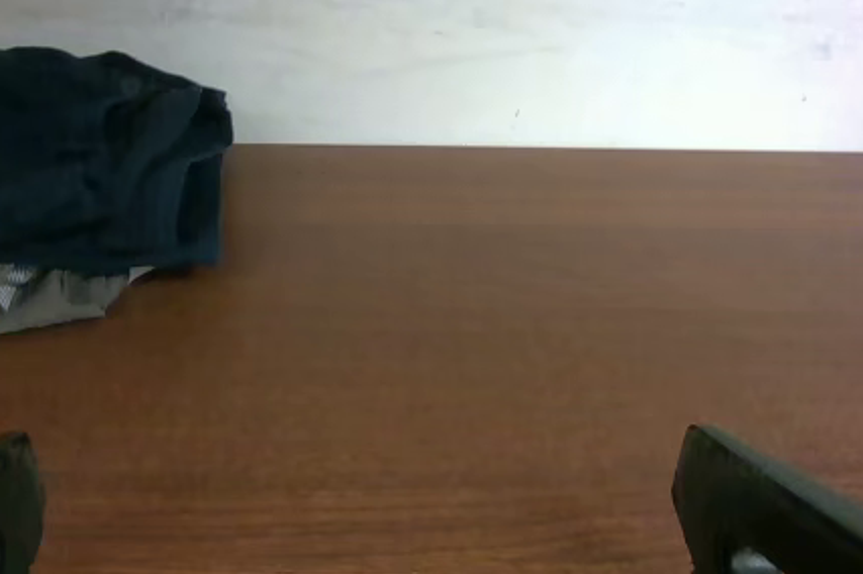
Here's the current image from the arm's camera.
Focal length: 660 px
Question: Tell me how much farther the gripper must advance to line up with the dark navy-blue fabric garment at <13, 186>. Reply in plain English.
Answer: Along the gripper's pointing direction, the dark navy-blue fabric garment at <13, 186> lies ahead of the fingertips by 10.5 in.

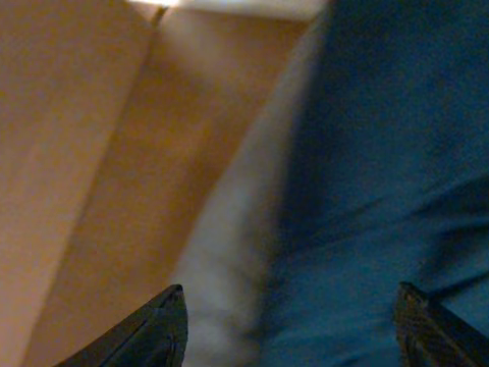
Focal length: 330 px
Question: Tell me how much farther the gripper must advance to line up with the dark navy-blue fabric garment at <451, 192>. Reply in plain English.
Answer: Along the gripper's pointing direction, the dark navy-blue fabric garment at <451, 192> lies ahead of the fingertips by 3.0 in.

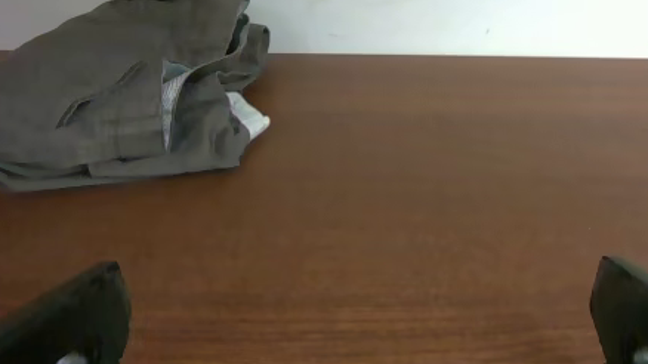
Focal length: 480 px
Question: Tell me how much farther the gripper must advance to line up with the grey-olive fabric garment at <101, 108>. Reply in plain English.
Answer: Along the gripper's pointing direction, the grey-olive fabric garment at <101, 108> lies ahead of the fingertips by 11.3 in.

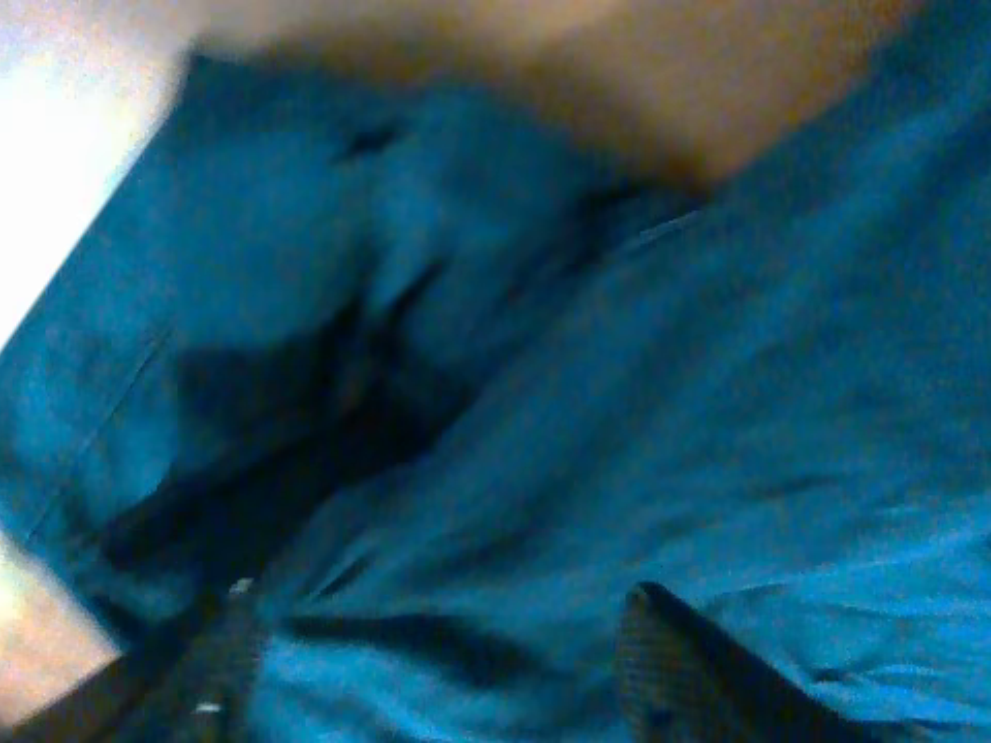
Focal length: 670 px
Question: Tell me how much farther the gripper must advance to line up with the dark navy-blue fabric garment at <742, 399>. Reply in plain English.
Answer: Along the gripper's pointing direction, the dark navy-blue fabric garment at <742, 399> lies ahead of the fingertips by 3.3 in.

